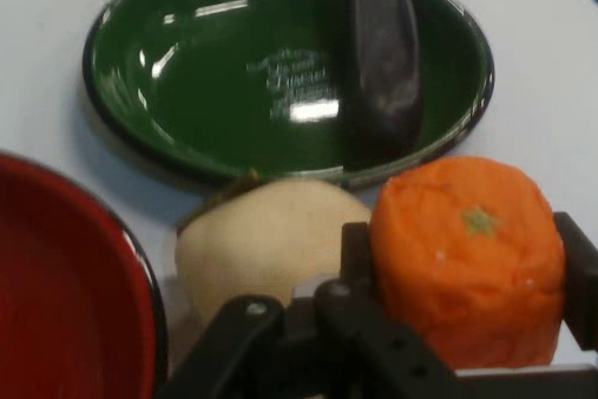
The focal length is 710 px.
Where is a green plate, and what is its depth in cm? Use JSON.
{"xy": [211, 64], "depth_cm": 43.2}
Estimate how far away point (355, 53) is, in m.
0.39
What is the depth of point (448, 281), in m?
0.15
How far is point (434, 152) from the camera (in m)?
0.35
